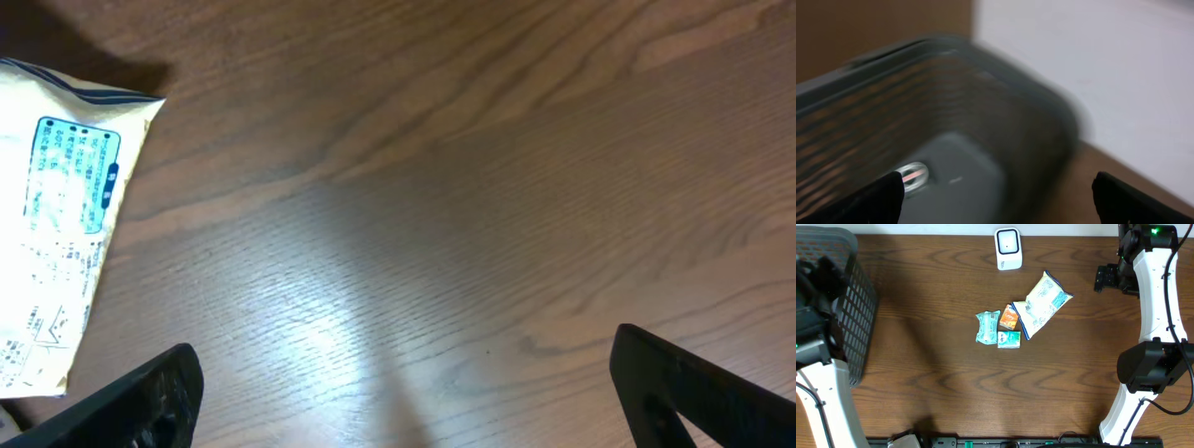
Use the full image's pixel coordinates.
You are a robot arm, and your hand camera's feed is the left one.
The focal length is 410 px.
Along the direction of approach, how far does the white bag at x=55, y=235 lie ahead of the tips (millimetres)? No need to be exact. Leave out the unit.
117
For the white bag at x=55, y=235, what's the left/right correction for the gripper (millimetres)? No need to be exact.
left: 180
